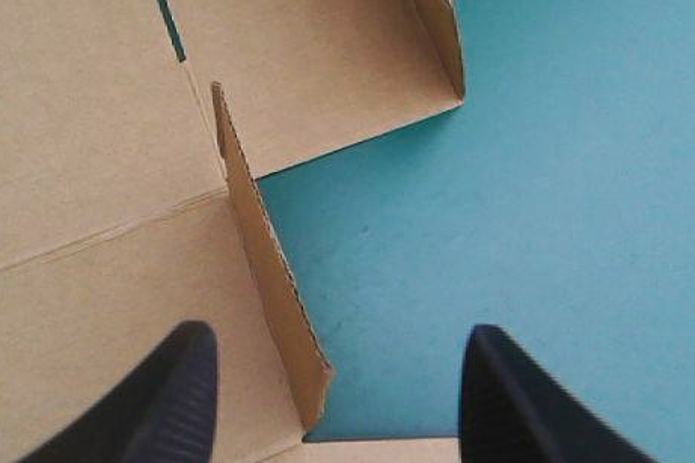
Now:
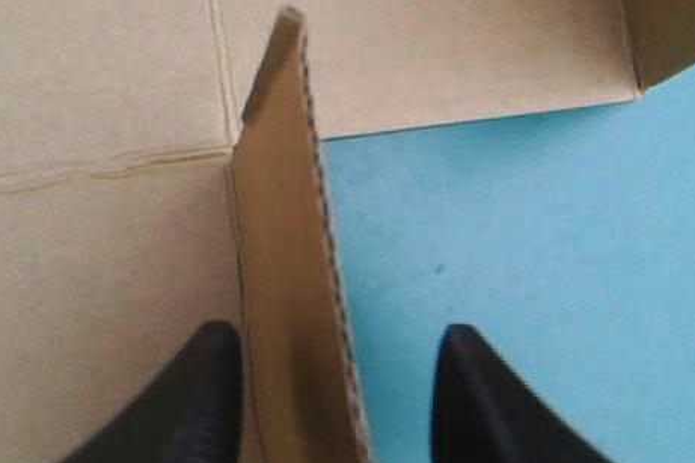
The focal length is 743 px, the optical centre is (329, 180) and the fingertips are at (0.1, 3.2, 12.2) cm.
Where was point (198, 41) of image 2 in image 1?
[198, 133]
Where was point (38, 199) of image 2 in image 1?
[126, 240]
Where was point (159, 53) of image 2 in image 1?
[177, 145]
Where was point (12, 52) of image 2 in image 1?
[97, 164]
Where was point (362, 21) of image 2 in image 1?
[289, 101]
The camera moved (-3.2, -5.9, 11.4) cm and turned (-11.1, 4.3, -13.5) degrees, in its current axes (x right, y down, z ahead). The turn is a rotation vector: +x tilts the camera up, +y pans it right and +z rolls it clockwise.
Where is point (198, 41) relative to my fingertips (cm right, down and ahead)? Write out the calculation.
Match in image 1: (198, 133)
Lens distortion: small
Without the rotation = (198, 133) rotated by (11.1, -4.3, 13.5) degrees = (167, -54)
Shift in y = -54 - 41 = -95 px
Pixels from centre = -54 - 180 = -234 px
Depth = (focal length * move down - pixels from centre * move ahead) / shift = (743 * (-5.9) - (-234) * 11.4) / (-95) = (-4383.7 - (-2667.6)) / (-95) = -1716.1 / (-95) = 18.1 cm
Right of the camera = (x - centre x) * depth / focal length = (198 - 329) * 18.1 / 743 = -3.2 cm
Down from the camera = (y - centre y) * depth / focal length = (41 - 180) * 18.1 / 743 = -3.4 cm
From the fingertips = (right, down, depth) - fingertips = (-3.2, -3.4, 18.1) - (0.1, 3.2, 12.2) = (-3.3, -6.6, 5.9) cm
Between the fingers? no
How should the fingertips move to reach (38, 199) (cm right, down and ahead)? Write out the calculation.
Match in image 1: (126, 240)
Lens distortion: small
Without the rotation = (126, 240) rotated by (11.1, -4.3, 13.5) degrees = (71, 39)
Shift in y = 39 - 199 = -160 px
Pixels from centre = 39 - 180 = -141 px
Depth = (focal length * move down - pixels from centre * move ahead) / shift = (743 * (-5.9) - (-141) * 11.4) / (-160) = (-4383.7 - (-1607.4)) / (-160) = -2776.3 / (-160) = 17.4 cm
Right of the camera = (x - centre x) * depth / focal length = (38 - 329) * 17.4 / 743 = -6.8 cm
Down from the camera = (y - centre y) * depth / focal length = (199 - 180) * 17.4 / 743 = 0.4 cm
From the fingertips = (right, down, depth) - fingertips = (-6.8, 0.4, 17.4) - (0.1, 3.2, 12.2) = (-6.9, -2.8, 5.2) cm
Between the fingers? no
